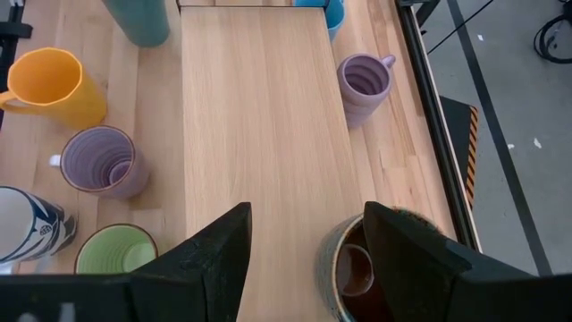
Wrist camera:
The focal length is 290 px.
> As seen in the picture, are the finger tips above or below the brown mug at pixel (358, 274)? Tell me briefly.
In the picture, the finger tips are above the brown mug at pixel (358, 274).
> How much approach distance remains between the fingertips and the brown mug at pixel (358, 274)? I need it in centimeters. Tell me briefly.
Still 15.2 cm.
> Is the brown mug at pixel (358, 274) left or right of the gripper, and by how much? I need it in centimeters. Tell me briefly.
It comes to 6.9 cm to the right.
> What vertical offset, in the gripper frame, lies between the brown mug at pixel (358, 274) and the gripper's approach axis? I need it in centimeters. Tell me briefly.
Target offset 16.2 cm down.
